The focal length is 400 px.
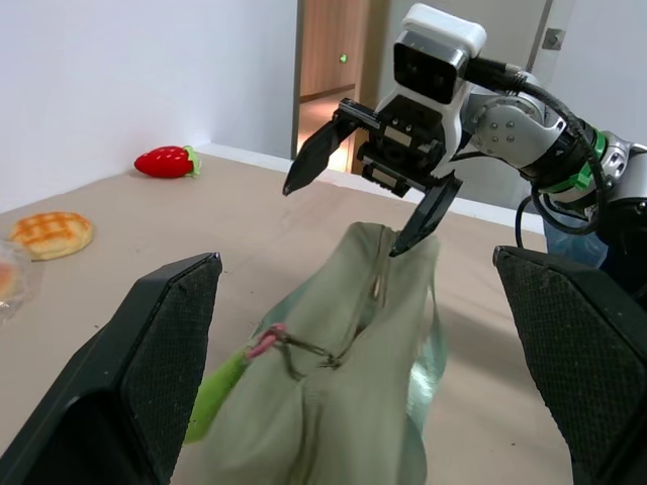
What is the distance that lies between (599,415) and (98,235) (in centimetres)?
60.4

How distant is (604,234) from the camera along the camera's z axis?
322 mm

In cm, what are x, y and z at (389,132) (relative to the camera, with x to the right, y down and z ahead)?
(4.1, -7.3, 26.4)

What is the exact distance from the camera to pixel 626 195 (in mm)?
301

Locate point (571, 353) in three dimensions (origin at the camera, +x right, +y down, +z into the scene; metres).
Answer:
(0.045, 0.020, 0.072)

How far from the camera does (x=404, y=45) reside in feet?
0.74

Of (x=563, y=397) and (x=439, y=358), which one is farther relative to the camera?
(x=439, y=358)

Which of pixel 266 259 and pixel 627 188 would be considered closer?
pixel 627 188

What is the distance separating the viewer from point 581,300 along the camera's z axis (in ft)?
0.23

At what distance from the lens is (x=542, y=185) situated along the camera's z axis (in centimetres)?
32.2

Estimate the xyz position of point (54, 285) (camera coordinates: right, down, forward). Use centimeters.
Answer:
(-31.2, 4.9, 44.5)

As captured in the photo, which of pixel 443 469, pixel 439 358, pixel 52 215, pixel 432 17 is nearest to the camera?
pixel 432 17

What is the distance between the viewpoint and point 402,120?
261 millimetres

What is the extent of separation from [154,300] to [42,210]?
66.7cm

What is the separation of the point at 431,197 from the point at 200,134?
78.1 cm

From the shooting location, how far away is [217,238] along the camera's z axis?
56.3 cm

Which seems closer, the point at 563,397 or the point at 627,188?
the point at 563,397

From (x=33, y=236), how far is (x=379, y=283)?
0.45m

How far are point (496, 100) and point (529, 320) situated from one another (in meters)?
0.25

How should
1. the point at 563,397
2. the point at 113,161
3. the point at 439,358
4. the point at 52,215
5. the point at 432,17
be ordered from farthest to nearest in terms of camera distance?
the point at 113,161 → the point at 52,215 → the point at 439,358 → the point at 432,17 → the point at 563,397

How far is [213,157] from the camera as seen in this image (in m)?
0.88

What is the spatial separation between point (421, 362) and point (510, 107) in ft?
0.78

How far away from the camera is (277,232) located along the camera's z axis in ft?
1.95
